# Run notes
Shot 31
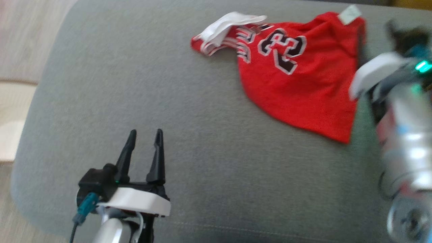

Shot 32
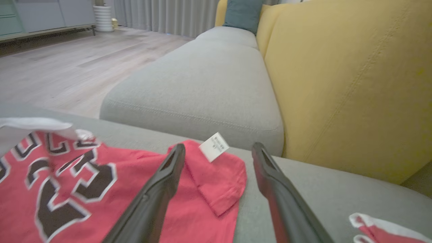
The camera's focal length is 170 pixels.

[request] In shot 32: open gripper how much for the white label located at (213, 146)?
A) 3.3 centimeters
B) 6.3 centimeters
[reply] A)
